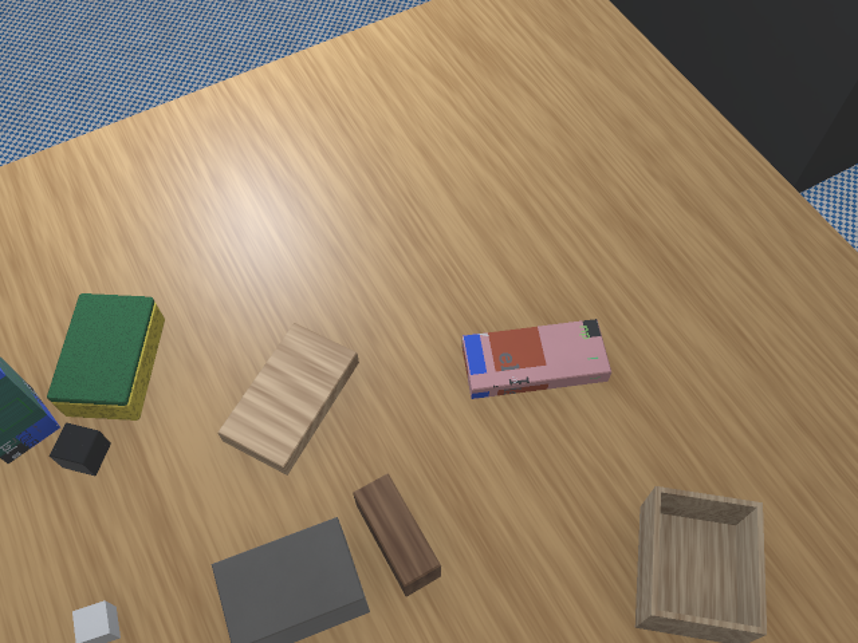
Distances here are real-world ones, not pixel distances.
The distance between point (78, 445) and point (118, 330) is 89 mm.
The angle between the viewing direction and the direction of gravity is 29°.
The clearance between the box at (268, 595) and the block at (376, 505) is 16 mm.
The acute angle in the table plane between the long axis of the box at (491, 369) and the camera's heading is 83°.
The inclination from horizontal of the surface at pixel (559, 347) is 0°.
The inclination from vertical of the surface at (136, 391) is 1°.
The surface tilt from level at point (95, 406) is 87°.
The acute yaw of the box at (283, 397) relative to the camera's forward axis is 29°.
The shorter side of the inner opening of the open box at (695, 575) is 61 mm.
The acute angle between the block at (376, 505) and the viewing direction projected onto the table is 29°.
